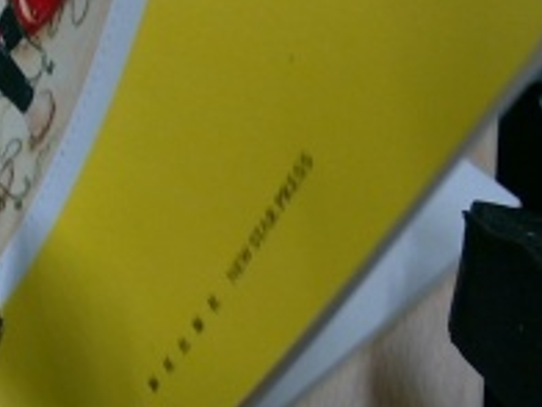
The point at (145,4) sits 10 cm from the camera.
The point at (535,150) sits 25 cm from the camera.
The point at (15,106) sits 11 cm from the camera.
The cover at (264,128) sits 9 cm from the camera.
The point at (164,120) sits 9 cm from the camera.
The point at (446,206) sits 14 cm from the camera.
